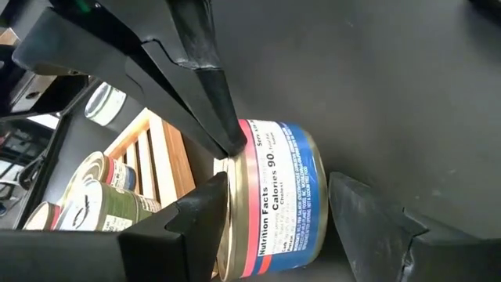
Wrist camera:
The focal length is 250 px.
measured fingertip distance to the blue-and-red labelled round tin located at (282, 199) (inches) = 0.4
